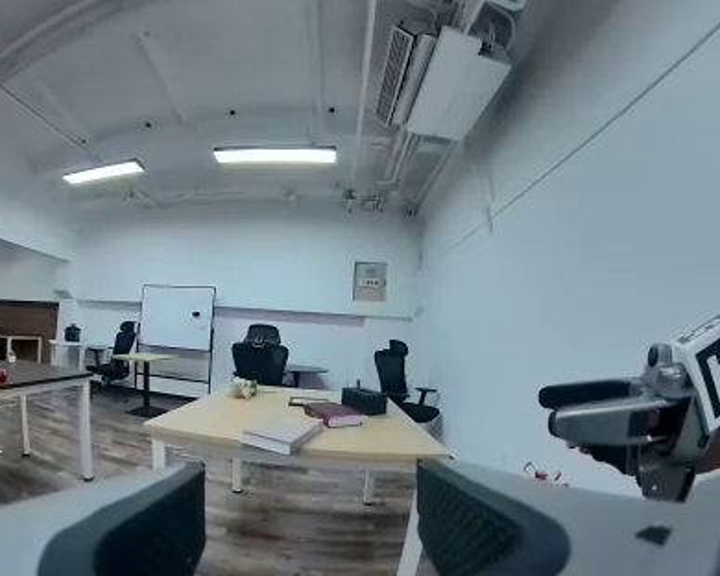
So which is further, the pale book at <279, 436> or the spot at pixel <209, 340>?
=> The spot at pixel <209, 340>.
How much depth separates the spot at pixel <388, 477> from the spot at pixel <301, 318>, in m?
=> Roughly 1.82 m.
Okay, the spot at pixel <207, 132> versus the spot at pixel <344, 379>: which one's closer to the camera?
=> The spot at pixel <207, 132>.
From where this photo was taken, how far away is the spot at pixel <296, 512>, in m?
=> Roughly 1.31 m.
